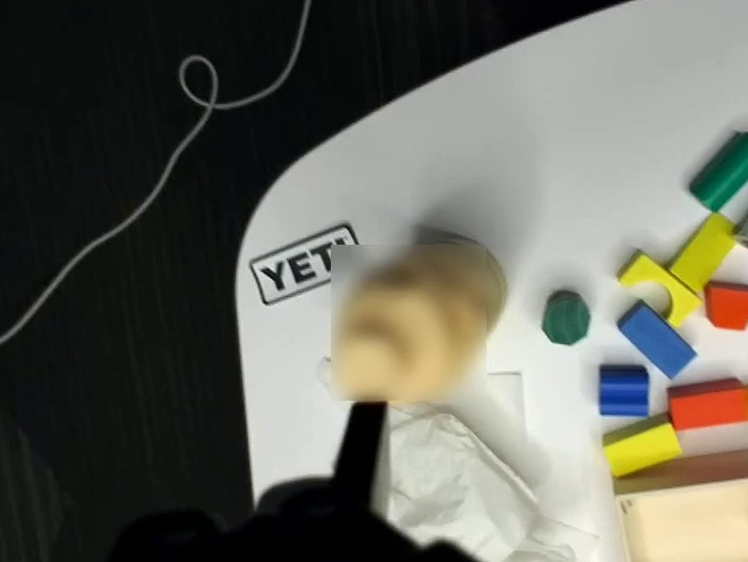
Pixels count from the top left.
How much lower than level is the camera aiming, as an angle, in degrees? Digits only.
73
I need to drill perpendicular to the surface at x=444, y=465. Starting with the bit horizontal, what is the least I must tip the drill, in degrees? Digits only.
71
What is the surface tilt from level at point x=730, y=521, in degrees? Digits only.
1
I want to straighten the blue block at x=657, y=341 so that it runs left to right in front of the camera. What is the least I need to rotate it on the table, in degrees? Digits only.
43
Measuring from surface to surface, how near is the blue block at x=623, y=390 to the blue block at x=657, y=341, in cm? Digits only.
1.1
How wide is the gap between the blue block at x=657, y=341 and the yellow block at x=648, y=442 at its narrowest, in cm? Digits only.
3.4
